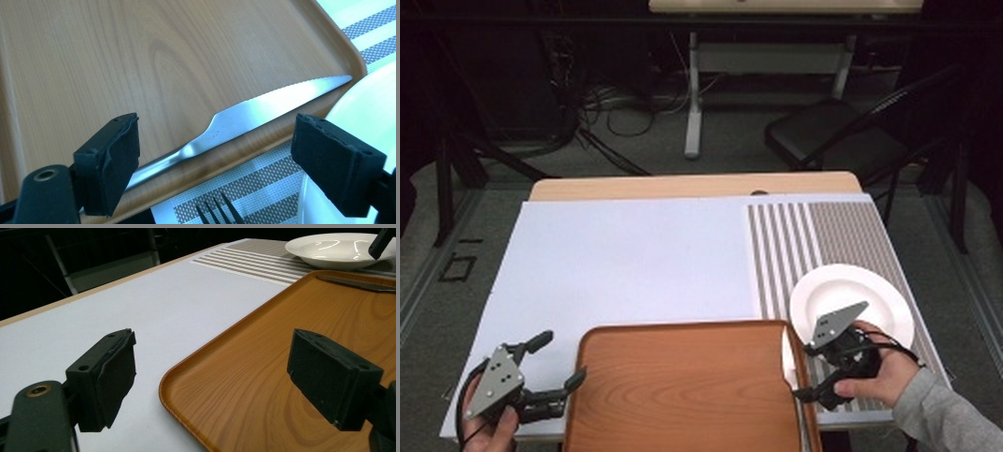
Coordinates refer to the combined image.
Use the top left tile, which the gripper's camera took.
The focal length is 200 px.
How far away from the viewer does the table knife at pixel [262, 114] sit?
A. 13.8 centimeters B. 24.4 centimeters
A. 13.8 centimeters
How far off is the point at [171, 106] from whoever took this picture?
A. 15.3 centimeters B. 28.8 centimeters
A. 15.3 centimeters
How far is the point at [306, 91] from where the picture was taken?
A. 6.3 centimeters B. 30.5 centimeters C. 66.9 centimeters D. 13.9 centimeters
D. 13.9 centimeters
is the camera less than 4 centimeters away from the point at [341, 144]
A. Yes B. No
B. No
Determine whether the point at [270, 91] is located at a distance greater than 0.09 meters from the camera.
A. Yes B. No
A. Yes
